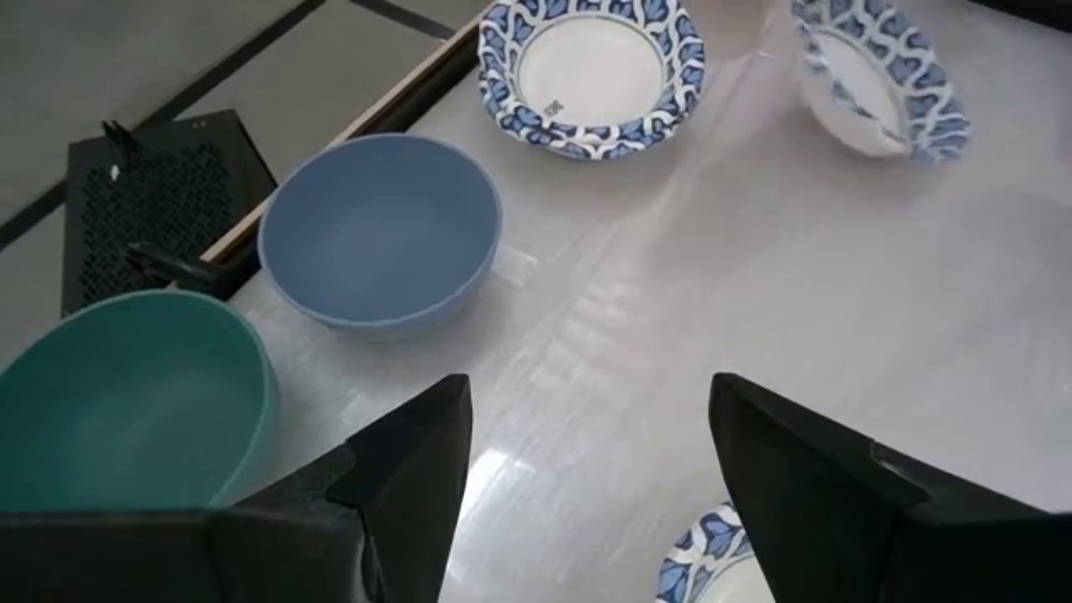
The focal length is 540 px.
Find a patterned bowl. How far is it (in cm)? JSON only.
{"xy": [590, 61], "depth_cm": 50.1}
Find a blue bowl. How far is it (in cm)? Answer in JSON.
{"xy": [381, 225], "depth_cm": 41.1}
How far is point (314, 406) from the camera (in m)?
0.35
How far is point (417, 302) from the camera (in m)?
0.39
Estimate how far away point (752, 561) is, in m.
0.32
